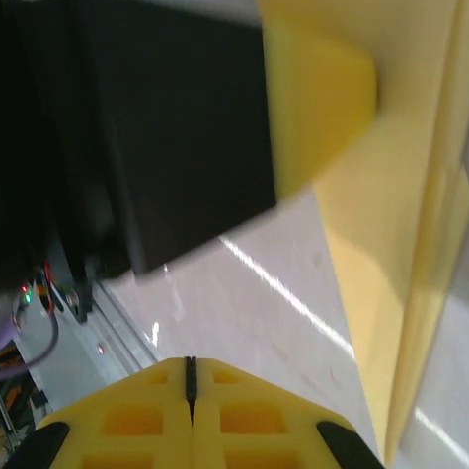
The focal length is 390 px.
So how far away from us is the paper @ <398, 222> in this picture? Measure in centimetres. Answer in a sentence.

From the viewpoint of this photo, the paper @ <398, 222> is 10.2 cm away.

Vertically, in the gripper's view, how far is the paper @ <398, 222> from the jaws' center line? Measure in centimetres. Answer in a sentence.

On the wrist cam picture, the paper @ <398, 222> is away from where the fingers aim, vertically, by 3.0 cm up.

how far sideways is the paper @ <398, 222> from the tool tip
Measure in centimetres. Answer in a sentence.

Measured left/right from the fingertips, the paper @ <398, 222> sits 5.4 cm right.

